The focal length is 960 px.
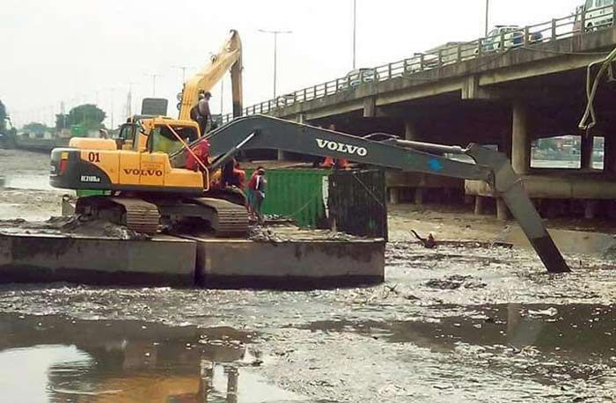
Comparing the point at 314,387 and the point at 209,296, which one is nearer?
the point at 314,387

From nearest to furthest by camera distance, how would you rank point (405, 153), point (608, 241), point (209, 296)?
point (209, 296) → point (405, 153) → point (608, 241)

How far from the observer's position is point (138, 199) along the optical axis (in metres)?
17.2

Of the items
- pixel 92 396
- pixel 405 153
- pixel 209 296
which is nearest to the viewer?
pixel 92 396

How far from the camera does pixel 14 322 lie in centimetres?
1284

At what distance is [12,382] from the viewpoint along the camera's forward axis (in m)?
9.39

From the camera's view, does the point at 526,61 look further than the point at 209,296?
Yes

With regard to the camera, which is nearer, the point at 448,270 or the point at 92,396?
the point at 92,396

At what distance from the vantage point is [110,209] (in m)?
17.3

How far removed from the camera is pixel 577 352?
1188cm

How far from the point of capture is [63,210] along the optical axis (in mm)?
26406

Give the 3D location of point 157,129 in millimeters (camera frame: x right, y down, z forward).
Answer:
(-2735, -1307, 17562)

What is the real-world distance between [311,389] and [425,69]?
33849 mm

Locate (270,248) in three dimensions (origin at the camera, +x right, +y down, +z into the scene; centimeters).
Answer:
(-63, 79, 1619)

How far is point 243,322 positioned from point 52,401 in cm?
486

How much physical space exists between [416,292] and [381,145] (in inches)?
113

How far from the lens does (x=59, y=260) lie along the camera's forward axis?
15.5m

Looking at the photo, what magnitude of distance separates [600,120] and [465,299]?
31.1 metres

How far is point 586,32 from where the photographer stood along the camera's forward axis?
2888 cm

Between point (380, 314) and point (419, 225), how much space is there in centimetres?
1954

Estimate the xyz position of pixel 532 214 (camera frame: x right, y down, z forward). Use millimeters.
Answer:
(4423, 251, 18953)

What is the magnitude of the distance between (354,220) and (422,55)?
862 inches

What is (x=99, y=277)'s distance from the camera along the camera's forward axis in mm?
15602
